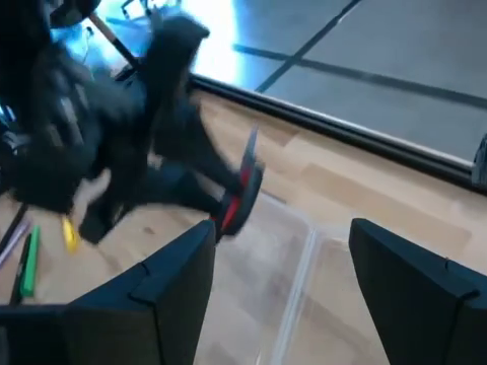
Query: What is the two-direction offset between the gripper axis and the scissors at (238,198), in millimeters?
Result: Left 26 millimeters / down 40 millimeters.
